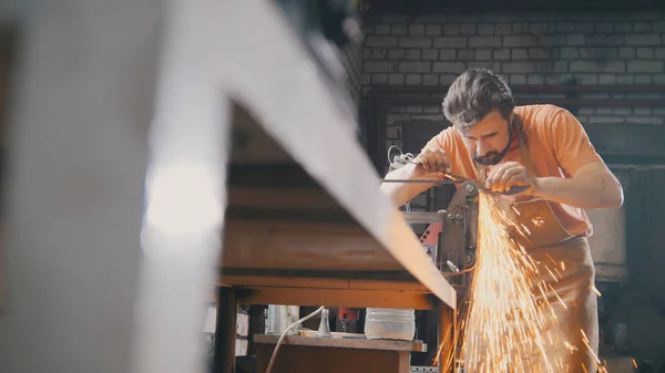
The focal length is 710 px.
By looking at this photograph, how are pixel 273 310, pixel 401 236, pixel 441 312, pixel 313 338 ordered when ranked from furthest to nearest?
pixel 273 310, pixel 313 338, pixel 441 312, pixel 401 236

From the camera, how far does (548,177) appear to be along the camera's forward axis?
331 cm

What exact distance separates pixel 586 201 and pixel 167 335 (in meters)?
3.41

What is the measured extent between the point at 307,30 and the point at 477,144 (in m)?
1.82

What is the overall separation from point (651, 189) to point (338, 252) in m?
3.83

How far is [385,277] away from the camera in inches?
44.6

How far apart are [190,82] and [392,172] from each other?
3.12m

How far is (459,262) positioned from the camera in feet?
7.31

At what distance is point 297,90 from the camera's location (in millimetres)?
321

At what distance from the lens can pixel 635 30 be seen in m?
4.29

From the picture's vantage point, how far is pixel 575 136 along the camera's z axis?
343 centimetres

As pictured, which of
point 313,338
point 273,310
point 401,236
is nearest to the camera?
point 401,236

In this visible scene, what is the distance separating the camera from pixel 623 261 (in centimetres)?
410

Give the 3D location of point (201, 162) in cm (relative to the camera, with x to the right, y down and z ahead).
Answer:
(-4, -1, 23)

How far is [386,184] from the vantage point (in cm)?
347

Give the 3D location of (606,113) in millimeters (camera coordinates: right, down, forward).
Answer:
(1646, -439, 4262)

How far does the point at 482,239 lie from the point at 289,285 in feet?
6.92

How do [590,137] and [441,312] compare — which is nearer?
[441,312]

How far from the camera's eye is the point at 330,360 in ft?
7.47

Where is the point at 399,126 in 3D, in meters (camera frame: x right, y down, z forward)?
(0.42, -0.37, 4.43)

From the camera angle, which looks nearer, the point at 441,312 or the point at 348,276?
the point at 348,276

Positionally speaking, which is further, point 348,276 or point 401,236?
point 348,276

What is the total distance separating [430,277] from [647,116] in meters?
3.65
